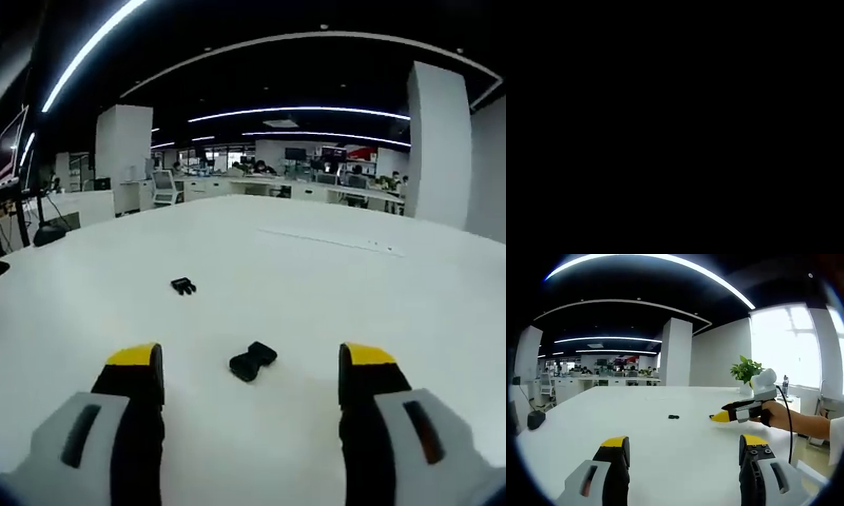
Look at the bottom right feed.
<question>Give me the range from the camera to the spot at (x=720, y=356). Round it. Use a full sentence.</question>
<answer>The z-distance from the camera to the spot at (x=720, y=356) is 10 feet.</answer>
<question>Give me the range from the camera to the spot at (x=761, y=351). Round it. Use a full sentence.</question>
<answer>The z-distance from the camera to the spot at (x=761, y=351) is 6 feet.</answer>
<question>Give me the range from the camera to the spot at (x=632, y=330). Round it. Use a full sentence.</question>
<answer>The z-distance from the camera to the spot at (x=632, y=330) is 12 feet.</answer>
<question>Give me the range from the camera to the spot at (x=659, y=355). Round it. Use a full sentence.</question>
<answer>The z-distance from the camera to the spot at (x=659, y=355) is 17 feet.</answer>
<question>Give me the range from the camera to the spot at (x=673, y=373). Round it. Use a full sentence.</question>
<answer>The z-distance from the camera to the spot at (x=673, y=373) is 10 feet.</answer>
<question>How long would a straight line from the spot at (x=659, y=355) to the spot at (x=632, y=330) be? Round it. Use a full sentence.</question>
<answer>The distance of the spot at (x=659, y=355) from the spot at (x=632, y=330) is about 6 feet.</answer>
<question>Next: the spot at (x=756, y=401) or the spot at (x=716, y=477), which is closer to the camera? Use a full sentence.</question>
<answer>Measured from the camera, the closer of the spot at (x=756, y=401) and the spot at (x=716, y=477) is the spot at (x=716, y=477).</answer>
